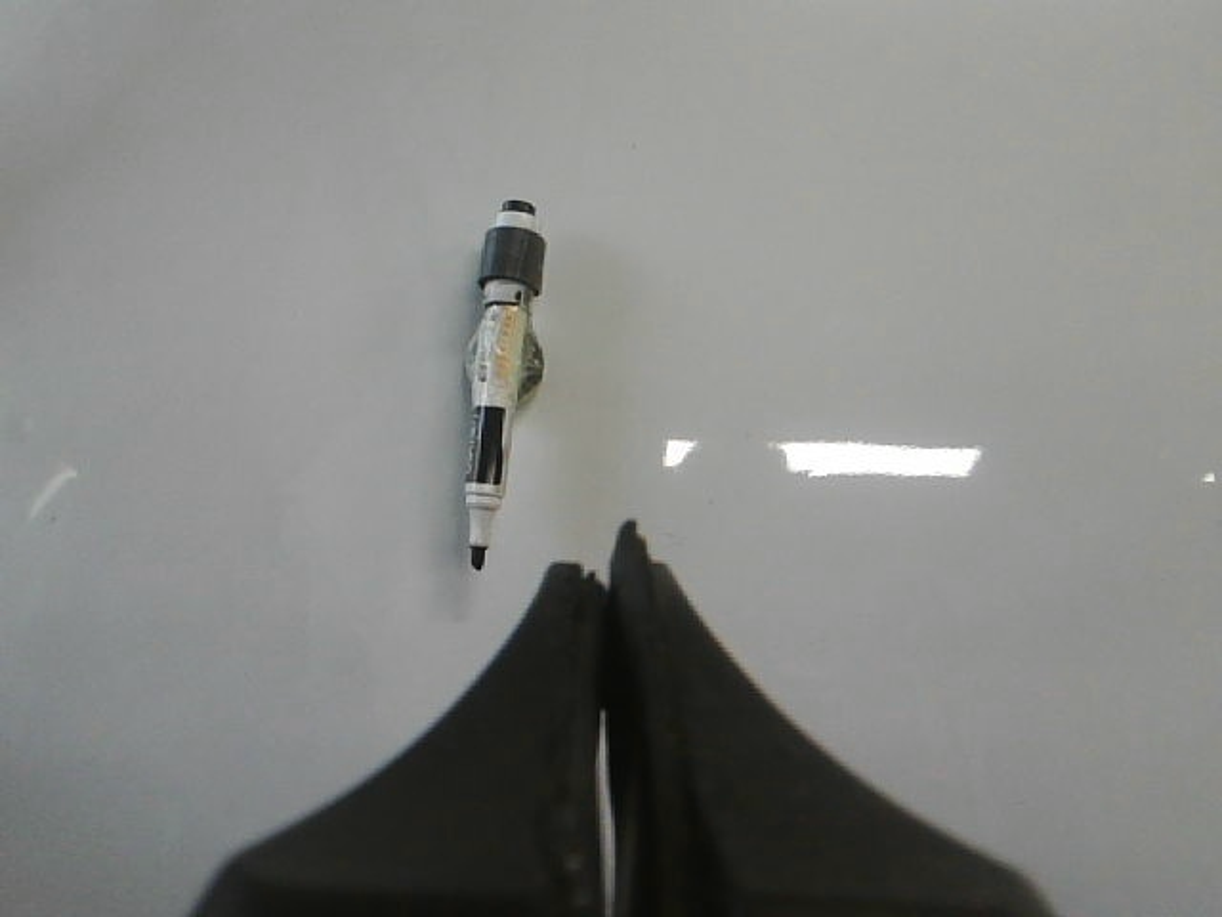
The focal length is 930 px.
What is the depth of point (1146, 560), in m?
0.360
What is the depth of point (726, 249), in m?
0.379
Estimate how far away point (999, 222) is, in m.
0.382
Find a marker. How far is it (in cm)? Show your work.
Pixel: (501, 383)
Opposite edges: (502, 499), (507, 201)
Size in pixels = √((507 - 502)² + (499 - 201)²) = 298 px
True size ≈ 11.3 cm
Distance = focal length · true size / size in pixels = 930 · 11.3 / 298 = 35.3 cm
